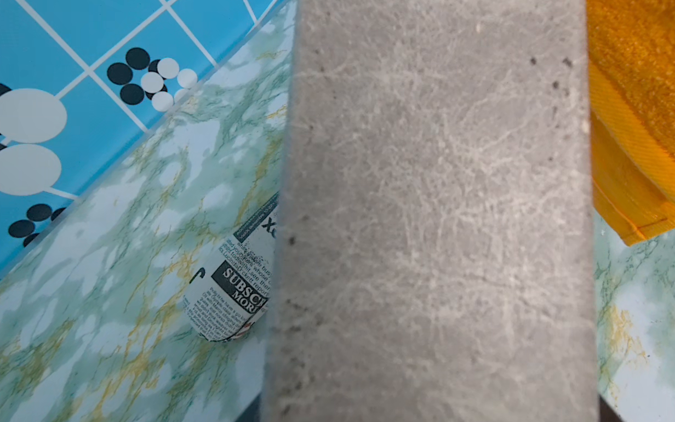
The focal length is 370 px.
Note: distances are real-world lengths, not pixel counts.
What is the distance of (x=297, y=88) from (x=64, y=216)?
52.7cm

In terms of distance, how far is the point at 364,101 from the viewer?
7.6 centimetres

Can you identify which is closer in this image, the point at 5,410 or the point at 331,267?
the point at 331,267

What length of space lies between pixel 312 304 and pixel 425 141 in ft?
0.123

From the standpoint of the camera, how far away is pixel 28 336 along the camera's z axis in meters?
0.432

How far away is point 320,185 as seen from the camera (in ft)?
0.251

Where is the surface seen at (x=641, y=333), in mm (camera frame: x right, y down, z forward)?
(218, 85, 231)

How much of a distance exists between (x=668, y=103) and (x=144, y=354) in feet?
1.356

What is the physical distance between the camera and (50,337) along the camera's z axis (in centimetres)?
42.1

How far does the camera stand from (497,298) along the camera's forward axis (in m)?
0.067

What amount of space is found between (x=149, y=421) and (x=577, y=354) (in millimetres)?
362

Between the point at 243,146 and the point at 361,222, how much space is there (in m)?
0.389

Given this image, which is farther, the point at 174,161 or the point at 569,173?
the point at 174,161

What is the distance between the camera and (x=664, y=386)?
215mm

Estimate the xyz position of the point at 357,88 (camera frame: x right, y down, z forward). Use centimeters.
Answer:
(0.5, -2.4, 7.7)

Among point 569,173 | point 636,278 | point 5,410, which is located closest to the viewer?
point 569,173

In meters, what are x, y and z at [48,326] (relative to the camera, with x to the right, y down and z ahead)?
(-0.262, 0.099, 0.428)

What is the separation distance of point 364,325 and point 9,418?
1.465 ft

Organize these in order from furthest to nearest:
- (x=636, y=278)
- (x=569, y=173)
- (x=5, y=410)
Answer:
(x=5, y=410) > (x=636, y=278) > (x=569, y=173)

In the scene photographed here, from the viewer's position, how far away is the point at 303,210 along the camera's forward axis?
0.077m

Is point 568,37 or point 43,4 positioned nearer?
point 568,37

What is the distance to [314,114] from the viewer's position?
78 millimetres

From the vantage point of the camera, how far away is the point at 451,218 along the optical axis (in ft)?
0.228
